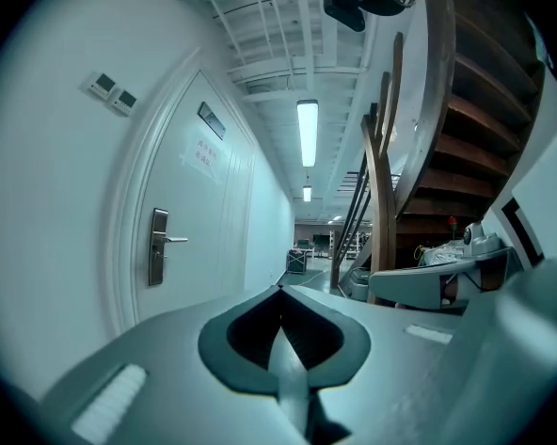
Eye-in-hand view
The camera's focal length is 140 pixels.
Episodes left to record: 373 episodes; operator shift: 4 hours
Question: Pick the nearer of the lock plate near (x=157, y=246) and the spot at (x=346, y=92).
Answer: The lock plate near (x=157, y=246).

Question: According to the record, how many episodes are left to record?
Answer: 373 episodes

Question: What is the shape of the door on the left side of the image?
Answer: The door is rectangular, although the wide-angle lens makes it appear distorted.

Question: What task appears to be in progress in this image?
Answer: No specific task is evident, as the gripper does not appear to be manipulating any object.

Question: Estimate how far from the lens the spot at (x=315, y=90) is. (Unit: cm) Round it.
Answer: About 107 cm.

Question: Need to know the nearer one: the spot at (x=205, y=264) or the spot at (x=250, y=87).
Answer: The spot at (x=205, y=264).

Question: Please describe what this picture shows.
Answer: A wide-angle view from a gripper-mounted camera shows an indoor corridor with a white door on the left, ceiling lights overhead, and a wooden staircase on the right.

